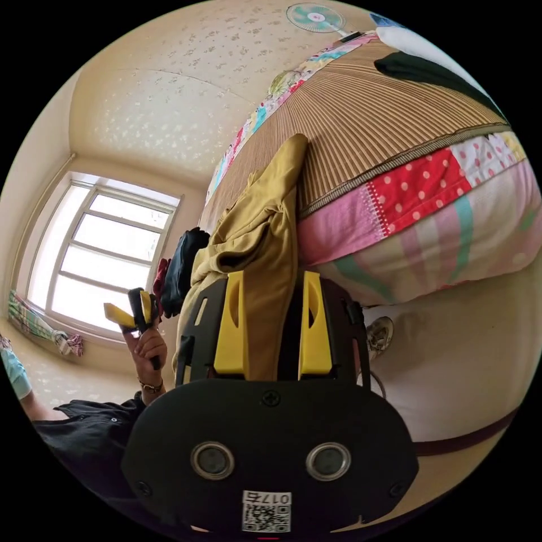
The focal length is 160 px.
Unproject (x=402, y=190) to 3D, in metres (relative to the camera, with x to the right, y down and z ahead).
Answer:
(0.120, -0.080, 0.103)

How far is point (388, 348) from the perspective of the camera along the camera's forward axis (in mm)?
483

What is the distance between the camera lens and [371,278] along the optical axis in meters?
0.19

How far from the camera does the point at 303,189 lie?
205 millimetres

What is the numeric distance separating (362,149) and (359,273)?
153 mm

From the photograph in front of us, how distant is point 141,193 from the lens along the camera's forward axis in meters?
1.40

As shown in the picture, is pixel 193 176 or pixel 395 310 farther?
pixel 193 176

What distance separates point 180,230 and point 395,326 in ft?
6.39

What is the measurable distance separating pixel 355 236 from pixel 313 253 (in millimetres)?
59

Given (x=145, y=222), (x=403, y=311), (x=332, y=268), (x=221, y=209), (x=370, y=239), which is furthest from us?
(x=145, y=222)

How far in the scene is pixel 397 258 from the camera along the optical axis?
0.14m

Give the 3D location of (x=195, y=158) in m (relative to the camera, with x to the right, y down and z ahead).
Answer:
(-0.857, -1.314, 1.352)

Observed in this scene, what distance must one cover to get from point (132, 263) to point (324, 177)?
1.93m

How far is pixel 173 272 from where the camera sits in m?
0.61

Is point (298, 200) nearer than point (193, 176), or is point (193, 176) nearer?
point (298, 200)

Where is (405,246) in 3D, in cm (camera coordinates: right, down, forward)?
(13.4, -3.1, 12.4)

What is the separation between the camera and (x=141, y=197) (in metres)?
1.43

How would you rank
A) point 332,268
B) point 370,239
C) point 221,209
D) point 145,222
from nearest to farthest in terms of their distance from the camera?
point 370,239 < point 332,268 < point 221,209 < point 145,222

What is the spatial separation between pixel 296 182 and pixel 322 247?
10.8cm

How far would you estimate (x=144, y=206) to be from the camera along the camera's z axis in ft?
4.90

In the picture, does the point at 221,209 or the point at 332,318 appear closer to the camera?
the point at 332,318

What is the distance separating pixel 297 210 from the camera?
8.13 inches

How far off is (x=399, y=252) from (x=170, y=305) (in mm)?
777
